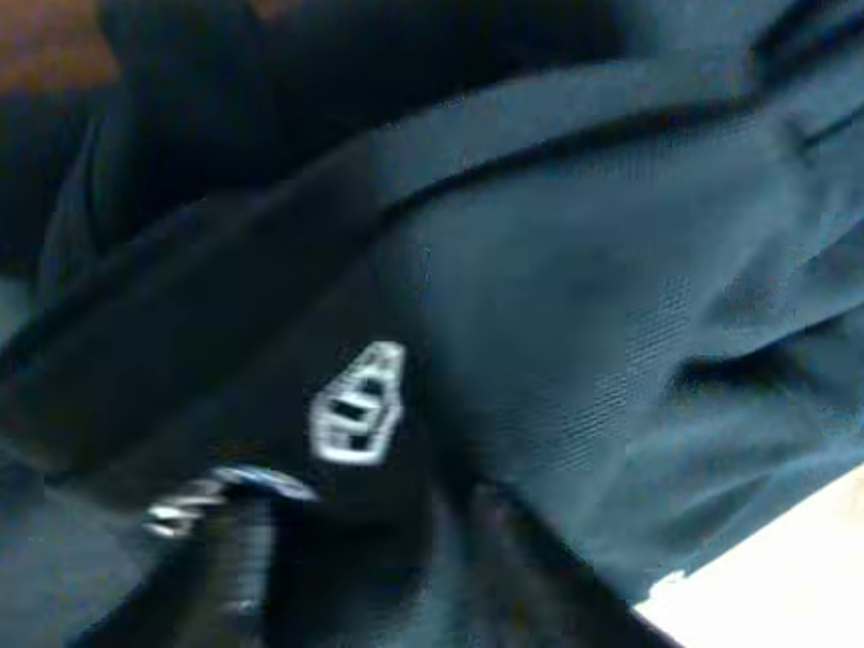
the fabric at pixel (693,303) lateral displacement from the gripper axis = right 2.5 inches
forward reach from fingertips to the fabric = 1.7 inches
